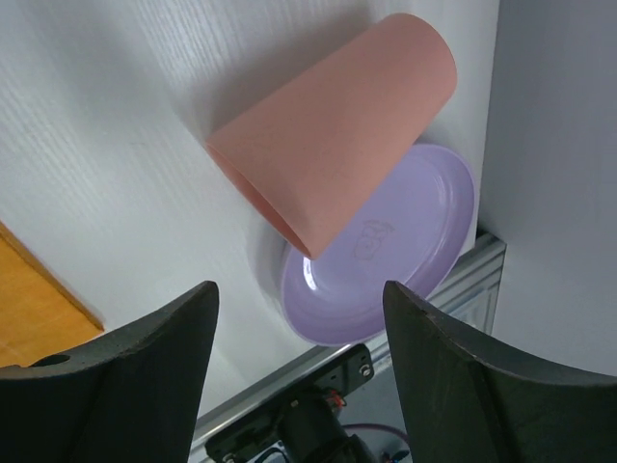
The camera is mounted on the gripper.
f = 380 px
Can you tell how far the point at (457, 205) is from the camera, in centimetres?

34.5

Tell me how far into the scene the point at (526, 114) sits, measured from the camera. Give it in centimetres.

34.9

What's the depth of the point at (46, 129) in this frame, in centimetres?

17.9

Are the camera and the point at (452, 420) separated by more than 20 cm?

no

